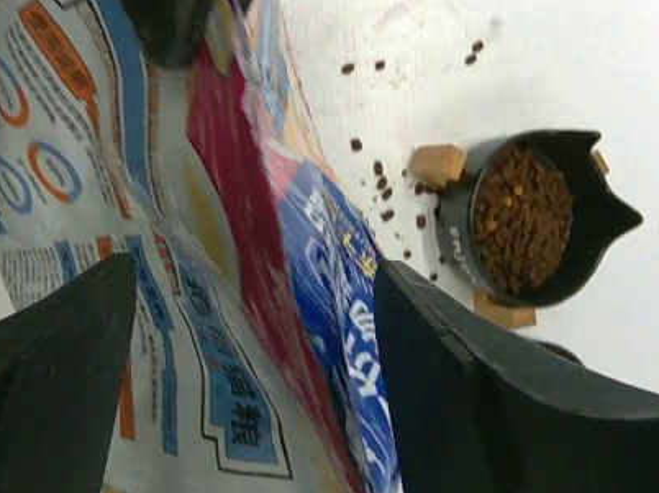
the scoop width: 13.0 centimetres
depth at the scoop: 47.1 centimetres
